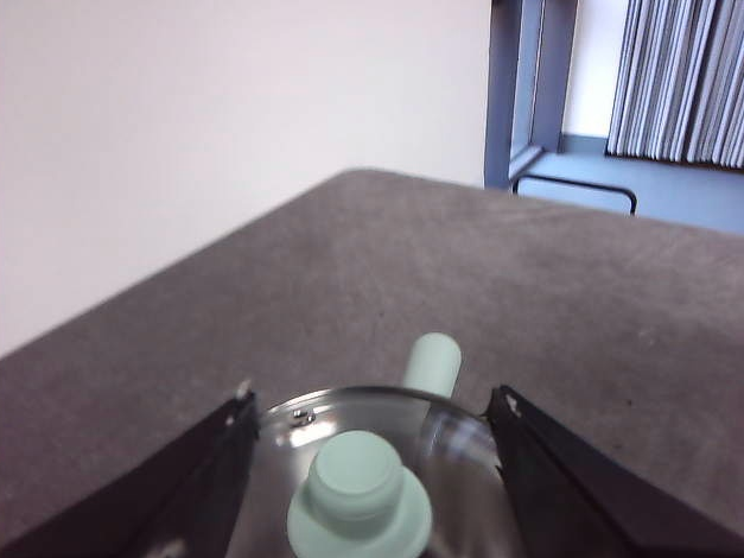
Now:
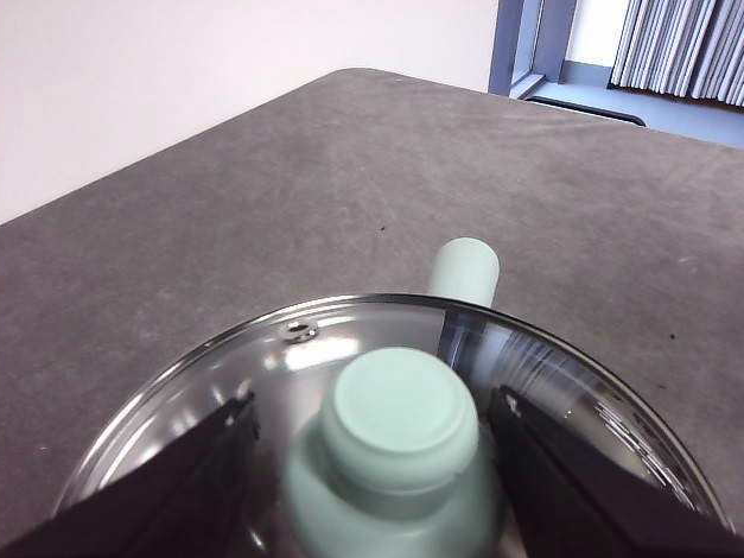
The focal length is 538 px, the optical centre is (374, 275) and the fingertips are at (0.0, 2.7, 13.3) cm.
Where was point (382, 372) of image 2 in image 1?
[345, 447]
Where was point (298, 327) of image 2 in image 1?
[300, 414]
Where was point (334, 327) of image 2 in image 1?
[325, 413]
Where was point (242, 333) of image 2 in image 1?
[261, 419]
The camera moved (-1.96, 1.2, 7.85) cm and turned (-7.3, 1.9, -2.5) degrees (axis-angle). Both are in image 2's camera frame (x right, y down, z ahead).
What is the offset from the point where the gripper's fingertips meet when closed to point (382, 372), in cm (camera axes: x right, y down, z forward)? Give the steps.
Same point in image 1: (345, 447)
Lens distortion: small
With the camera's turn undone = (345, 447) rotated by (7.3, -1.9, 2.5) degrees = (322, 373)
Parallax in x = 322 − 382 = -60 px
Pixels from centre = 322 − 374 = -52 px
Depth = (focal length × move right − pixels from centre × move ahead) ÷ parallax = (538 × (-1.96) − (-52) × 7.85) ÷ (-60) = (-1054.48 − (-408.2)) ÷ (-60) = -646.28 ÷ (-60) = 10.8 cm
Right of the camera = (x − centre x) × depth ÷ focal length = (382 − 374) × 10.8 ÷ 538 = 0.2 cm
Down from the camera = (y − centre y) × depth ÷ focal length = (372 − 275) × 10.8 ÷ 538 = 1.9 cm
From the fingertips = (right, down, depth) − fingertips = (0.2, 1.9, 10.8) − (0.0, 2.7, 13.3) = (0.2, -0.8, -2.5) cm
Is that point where the fingertips would close? maybe
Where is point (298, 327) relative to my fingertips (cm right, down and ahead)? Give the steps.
Same point in image 1: (300, 414)
Lens distortion: small, but the shift is too small to rely on once the turn is undone
Depth ≈ 16.7 cm
Right of the camera = (x − centre x) × depth ÷ focal length = (298 − 374) × 16.7 ÷ 538 = -2.4 cm
Down from the camera = (y − centre y) × depth ÷ focal length = (327 − 275) × 16.7 ÷ 538 = 1.6 cm
From the fingertips = (right, down, depth) − fingertips = (-2.4, 1.6, 16.7) − (0.0, 2.7, 13.3) = (-2.4, -1.1, 3.4) cm
Is that point where the fingertips would close? no
